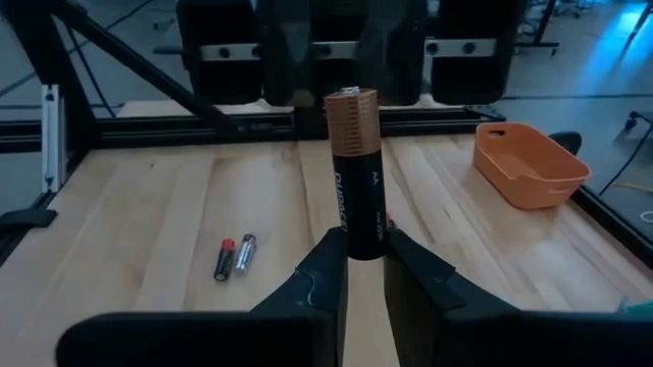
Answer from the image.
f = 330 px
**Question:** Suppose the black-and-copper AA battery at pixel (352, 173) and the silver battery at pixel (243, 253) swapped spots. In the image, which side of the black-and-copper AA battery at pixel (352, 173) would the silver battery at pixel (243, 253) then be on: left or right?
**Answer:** right

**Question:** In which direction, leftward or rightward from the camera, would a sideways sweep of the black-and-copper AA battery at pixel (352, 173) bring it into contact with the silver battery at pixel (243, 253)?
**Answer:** leftward

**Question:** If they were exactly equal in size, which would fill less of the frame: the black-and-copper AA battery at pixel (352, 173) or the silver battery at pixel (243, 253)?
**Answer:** the silver battery

